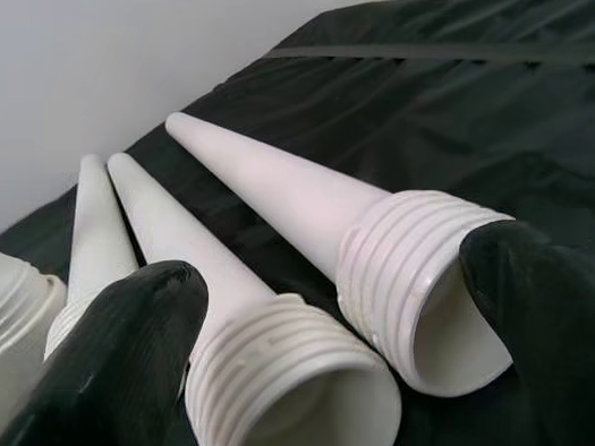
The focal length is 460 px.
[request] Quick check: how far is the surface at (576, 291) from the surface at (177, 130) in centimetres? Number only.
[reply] 45.8
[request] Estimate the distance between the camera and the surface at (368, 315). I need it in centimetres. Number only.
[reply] 12.9
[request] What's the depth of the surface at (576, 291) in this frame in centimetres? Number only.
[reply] 6.7
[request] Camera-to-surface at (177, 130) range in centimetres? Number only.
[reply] 47.9
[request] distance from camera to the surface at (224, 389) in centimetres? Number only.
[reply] 11.3
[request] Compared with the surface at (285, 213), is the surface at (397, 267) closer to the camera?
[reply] Yes.
